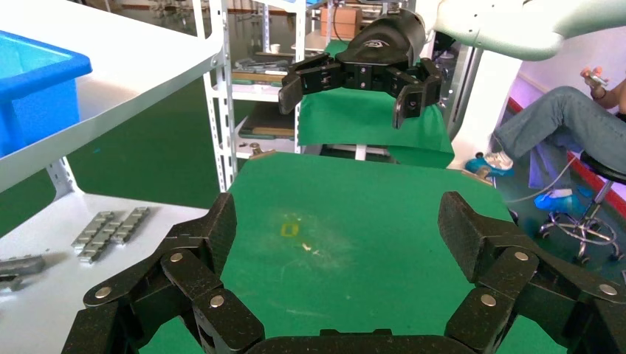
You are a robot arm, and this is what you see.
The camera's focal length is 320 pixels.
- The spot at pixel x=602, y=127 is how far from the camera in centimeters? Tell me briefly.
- Roughly 137.8 centimeters.
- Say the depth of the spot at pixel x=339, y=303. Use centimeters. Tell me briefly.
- The camera is 46.1 centimeters from the spot at pixel x=339, y=303.
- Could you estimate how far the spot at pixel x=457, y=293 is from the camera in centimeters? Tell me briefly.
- 48.6 centimeters, roughly.
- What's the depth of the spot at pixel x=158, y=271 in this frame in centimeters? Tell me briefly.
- Around 10.8 centimeters.
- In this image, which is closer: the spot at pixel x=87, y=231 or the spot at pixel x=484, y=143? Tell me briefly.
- The spot at pixel x=87, y=231.
